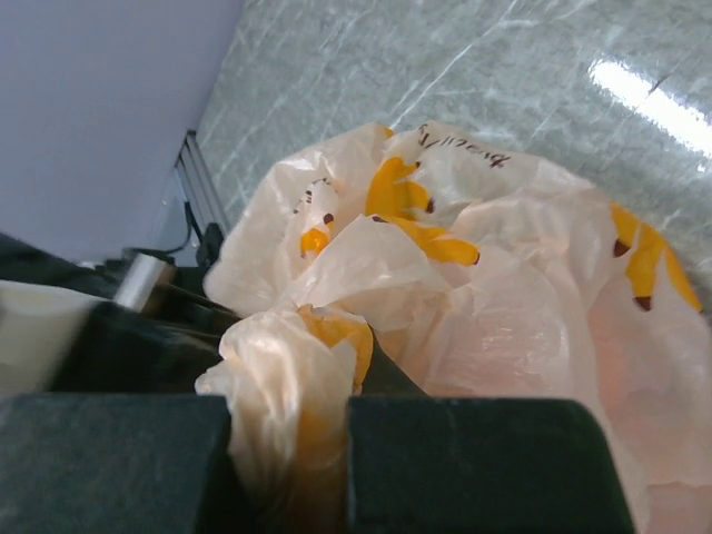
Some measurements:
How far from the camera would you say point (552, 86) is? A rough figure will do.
About 255 mm.
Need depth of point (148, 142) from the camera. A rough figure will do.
I'd estimate 676 mm.
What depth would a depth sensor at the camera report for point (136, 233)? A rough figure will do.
793 mm, roughly.
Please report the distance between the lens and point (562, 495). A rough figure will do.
It's about 29 mm away.
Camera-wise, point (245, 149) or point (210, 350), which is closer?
Going with point (210, 350).
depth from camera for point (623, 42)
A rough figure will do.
I'd say 227 mm.
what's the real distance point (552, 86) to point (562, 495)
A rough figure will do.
I get 274 mm.
